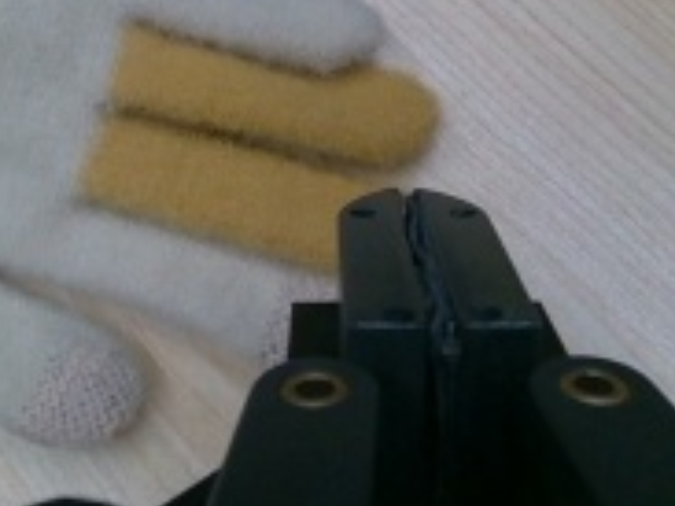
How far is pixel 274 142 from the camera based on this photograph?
0.160 meters

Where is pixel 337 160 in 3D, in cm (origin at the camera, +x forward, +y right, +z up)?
(16.2, 0.0, 1.9)

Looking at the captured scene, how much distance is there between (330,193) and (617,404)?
0.315 feet

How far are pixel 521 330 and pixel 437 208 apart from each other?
0.028m

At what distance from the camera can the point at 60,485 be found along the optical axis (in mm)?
149

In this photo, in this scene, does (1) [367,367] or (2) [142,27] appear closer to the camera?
(1) [367,367]

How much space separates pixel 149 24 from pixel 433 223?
9.3 cm

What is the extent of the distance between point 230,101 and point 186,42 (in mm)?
16

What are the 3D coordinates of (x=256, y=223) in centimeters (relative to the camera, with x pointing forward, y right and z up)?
(15.5, -1.6, 0.6)

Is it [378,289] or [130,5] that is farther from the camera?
[130,5]

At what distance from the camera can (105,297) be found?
0.515ft

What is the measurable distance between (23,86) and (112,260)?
0.126ft

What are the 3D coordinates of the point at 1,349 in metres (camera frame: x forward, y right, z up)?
(0.153, -0.063, -0.018)

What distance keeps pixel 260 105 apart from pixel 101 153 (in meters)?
0.033

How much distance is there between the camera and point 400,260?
0.291ft

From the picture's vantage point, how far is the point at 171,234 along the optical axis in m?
0.160

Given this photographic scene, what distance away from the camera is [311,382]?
0.072 m

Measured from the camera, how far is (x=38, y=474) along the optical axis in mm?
149

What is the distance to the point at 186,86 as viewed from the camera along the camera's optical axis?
15.7cm

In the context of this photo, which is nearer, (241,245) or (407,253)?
(407,253)

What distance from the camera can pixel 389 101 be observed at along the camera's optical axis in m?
0.162
